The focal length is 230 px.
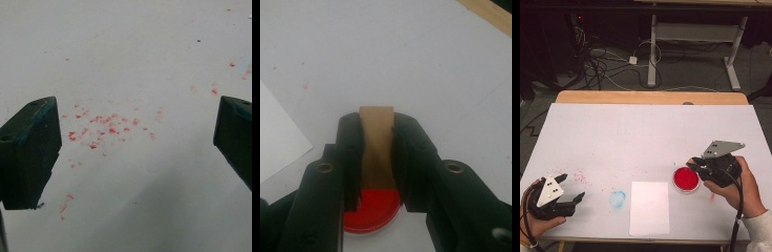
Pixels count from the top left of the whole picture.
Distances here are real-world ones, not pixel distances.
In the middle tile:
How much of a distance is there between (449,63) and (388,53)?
0.266ft

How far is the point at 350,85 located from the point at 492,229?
0.223 meters

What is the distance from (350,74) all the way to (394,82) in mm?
51

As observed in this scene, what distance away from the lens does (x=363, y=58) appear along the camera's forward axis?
0.923 feet

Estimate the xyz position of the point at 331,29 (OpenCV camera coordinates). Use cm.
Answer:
(-7.2, -12.8, 29.5)

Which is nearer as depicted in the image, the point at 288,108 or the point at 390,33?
the point at 288,108

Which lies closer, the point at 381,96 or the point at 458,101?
the point at 381,96

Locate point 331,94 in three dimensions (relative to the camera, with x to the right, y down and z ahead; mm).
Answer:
(-59, -35, 245)

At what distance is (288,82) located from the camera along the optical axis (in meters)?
0.240

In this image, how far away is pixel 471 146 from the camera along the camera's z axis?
0.252 meters

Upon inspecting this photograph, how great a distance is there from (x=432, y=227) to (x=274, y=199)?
0.499ft

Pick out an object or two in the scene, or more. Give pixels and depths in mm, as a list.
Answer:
- tan wooden stamp block (376, 138): 100 mm

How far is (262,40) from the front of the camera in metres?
0.261

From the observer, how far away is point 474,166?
24.0 cm

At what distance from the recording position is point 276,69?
0.801 ft

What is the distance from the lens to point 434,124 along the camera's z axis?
25.5 centimetres

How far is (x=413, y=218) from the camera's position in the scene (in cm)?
20.0
